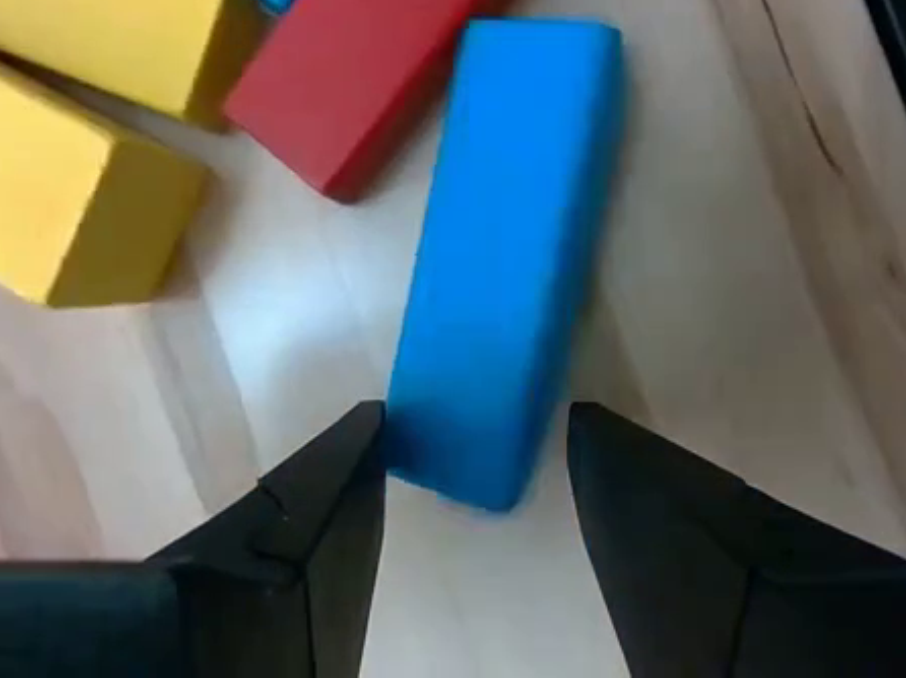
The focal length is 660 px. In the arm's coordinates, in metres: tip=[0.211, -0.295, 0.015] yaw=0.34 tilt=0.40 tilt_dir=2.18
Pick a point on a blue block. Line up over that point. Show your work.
Blue block: at (504, 252)
Going straight down, the gripper lands at: (470, 433)
Offset right in the image ~ 0.005 m
Offset up in the image ~ 0.029 m
Image right, in the arm's axes = (cos(yaw), sin(yaw)) = (cos(0.34), sin(0.34)) = (0.943, 0.333)
Image up, in the arm's axes = (-sin(yaw), cos(yaw)) = (-0.333, 0.943)
Move = offset right * image right + offset up * image up = 0.005 * (0.943, 0.333) + 0.029 * (-0.333, 0.943) = (-0.005, 0.029) m
Goal = tip + move = (0.211, -0.295) + (-0.005, 0.029) = (0.206, -0.266) m
Distance to move = sqrt((-0.005)**2 + 0.029**2) = 0.029 m
Already lined up (within 0.02 m)? 0.029 >= 0.02, so no
